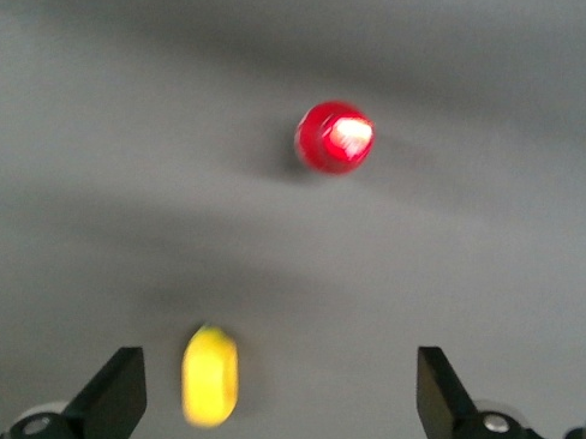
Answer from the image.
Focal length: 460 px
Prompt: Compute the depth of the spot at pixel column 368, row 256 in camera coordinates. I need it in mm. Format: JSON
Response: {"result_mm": 433}

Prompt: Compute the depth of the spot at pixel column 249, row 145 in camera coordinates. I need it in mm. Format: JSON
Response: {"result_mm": 414}

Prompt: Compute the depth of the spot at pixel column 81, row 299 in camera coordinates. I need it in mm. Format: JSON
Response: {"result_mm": 429}

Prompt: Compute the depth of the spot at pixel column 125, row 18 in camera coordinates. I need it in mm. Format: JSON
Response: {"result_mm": 393}

